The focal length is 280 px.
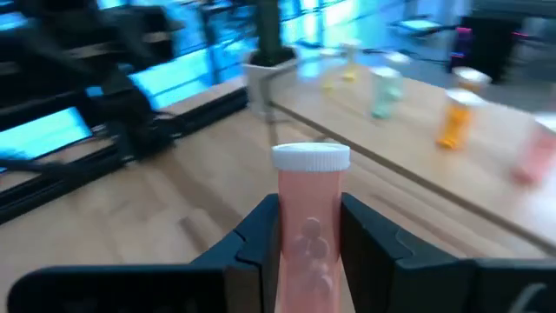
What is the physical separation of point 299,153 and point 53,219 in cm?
57.5

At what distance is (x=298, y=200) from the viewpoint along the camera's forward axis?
0.108 meters

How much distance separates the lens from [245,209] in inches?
18.46

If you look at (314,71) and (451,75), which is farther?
(451,75)

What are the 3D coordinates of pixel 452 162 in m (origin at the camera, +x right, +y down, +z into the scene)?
(0.182, 0.006, 0.304)

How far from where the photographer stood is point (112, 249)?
430mm

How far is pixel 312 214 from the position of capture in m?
0.109

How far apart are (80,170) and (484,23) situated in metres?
2.906

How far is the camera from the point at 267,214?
0.280 feet

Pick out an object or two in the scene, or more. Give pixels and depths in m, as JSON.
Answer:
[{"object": "pink-red bottle", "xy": [310, 239], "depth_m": 0.109}]

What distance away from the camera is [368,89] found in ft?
1.458

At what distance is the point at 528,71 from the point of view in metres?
2.459

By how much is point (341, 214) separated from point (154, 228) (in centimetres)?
44.0

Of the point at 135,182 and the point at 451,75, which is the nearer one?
the point at 135,182

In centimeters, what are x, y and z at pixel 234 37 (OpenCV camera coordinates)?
(-49.8, -118.6, 280.4)

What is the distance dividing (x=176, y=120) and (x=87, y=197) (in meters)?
0.251

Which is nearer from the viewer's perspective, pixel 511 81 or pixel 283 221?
pixel 283 221

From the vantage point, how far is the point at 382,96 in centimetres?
37.4
